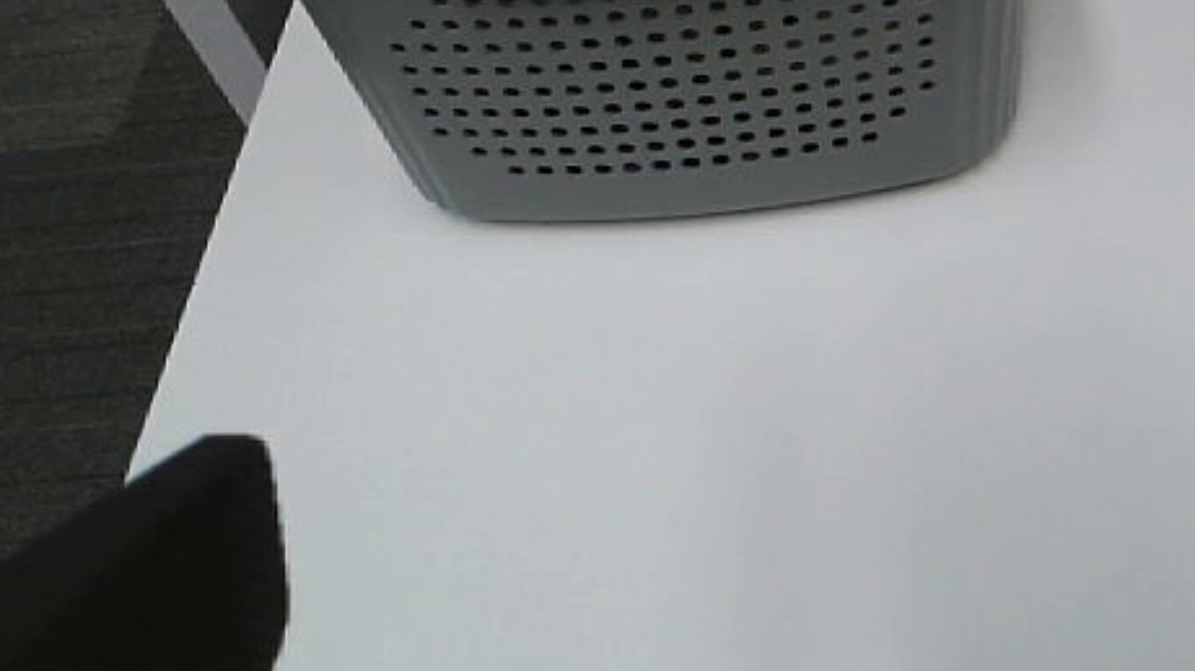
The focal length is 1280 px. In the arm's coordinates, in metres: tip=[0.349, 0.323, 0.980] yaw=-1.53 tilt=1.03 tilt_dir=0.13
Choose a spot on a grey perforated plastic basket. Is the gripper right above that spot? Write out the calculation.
Grey perforated plastic basket: at (703, 97)
Where the gripper would land: below the image
Gap right in the image ≈ -0.044 m
Gap up in the image ≈ 0.226 m
Image right, in the arm's axes = (cos(yaw), sin(yaw)) = (cos(-1.53), sin(-1.53)) = (0.041, -0.999)
Image up, in the arm's axes = (-sin(yaw), cos(yaw)) = (0.999, 0.041)
Move = gap right × image right + gap up × image up = -0.044 × (0.041, -0.999) + 0.226 × (0.999, 0.041) = (0.224, 0.053) m
Goal = tip + move = (0.349, 0.323) + (0.224, 0.053) = (0.573, 0.376) m
Distance to move = √(0.224² + 0.053²) = 0.230 m
Lined up (within 0.02 m)? 0.230 ≥ 0.02, so no
